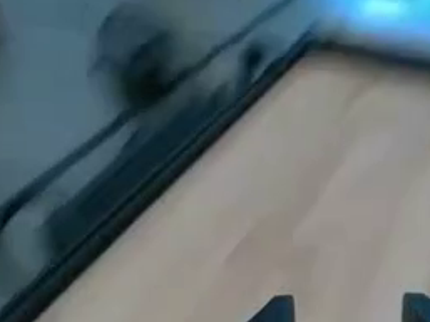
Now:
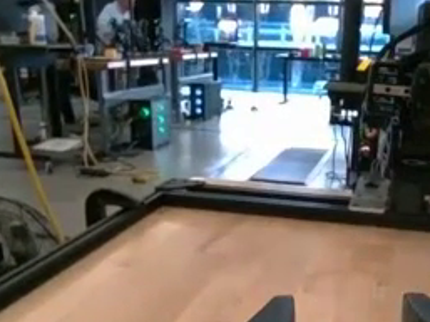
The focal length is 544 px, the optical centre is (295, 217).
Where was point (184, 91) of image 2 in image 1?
out of view
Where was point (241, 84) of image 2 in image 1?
out of view
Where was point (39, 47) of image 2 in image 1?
out of view
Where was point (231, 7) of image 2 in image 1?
out of view
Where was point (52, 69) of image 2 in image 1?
out of view
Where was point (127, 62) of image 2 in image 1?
out of view
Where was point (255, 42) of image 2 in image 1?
out of view
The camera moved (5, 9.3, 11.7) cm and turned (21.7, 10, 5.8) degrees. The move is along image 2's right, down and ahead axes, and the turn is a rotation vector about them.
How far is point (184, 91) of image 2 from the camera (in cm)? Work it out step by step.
Same point in image 1: out of view, so can't triangulate
Depth ≈ 552.5 cm
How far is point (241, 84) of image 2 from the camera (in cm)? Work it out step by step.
Same point in image 1: out of view, so can't triangulate
Depth ≈ 548.7 cm
